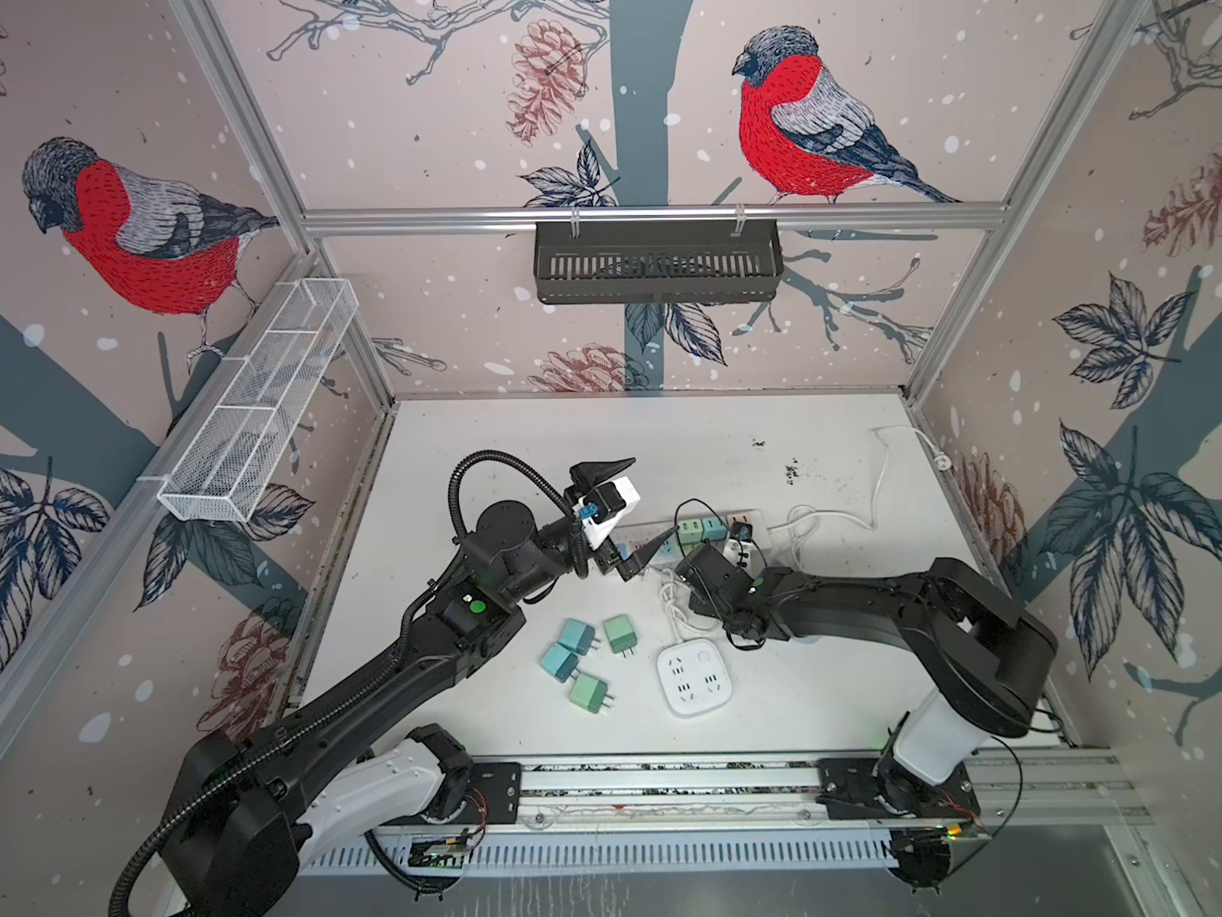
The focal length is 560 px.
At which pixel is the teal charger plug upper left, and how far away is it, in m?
(580, 636), 0.861 m
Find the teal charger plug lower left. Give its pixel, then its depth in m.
(560, 662), 0.840 m
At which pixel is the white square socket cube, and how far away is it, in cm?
(694, 675), 82.4 cm
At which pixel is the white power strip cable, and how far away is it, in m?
(942, 461), 1.144 m
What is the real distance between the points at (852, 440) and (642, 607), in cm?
56.8
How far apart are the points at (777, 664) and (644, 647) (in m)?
0.208
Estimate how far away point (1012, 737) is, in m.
0.456
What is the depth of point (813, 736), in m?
0.806
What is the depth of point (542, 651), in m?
0.868
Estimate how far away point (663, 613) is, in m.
0.904
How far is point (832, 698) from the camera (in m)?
0.836
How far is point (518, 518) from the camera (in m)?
0.547
